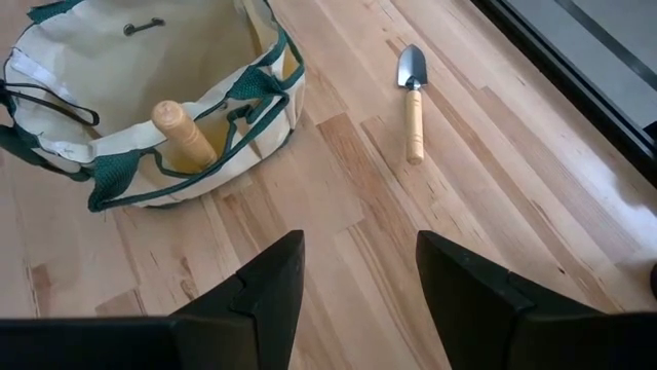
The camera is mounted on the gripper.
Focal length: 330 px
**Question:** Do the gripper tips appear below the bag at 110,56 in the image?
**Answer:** Yes.

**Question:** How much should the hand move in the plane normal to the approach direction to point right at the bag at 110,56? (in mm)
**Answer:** Aligning the claw with the bag at 110,56 in the tool frame takes 198 millimetres left and 60 millimetres up.

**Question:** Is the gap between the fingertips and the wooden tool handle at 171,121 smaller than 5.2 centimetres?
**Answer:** no

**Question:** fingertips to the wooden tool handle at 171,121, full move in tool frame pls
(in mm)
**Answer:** It's 94 millimetres left, 27 millimetres up and 73 millimetres forward.

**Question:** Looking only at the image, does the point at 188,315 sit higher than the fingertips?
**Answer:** No.

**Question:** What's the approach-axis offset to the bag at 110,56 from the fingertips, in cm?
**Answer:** 20 centimetres along the approach axis.

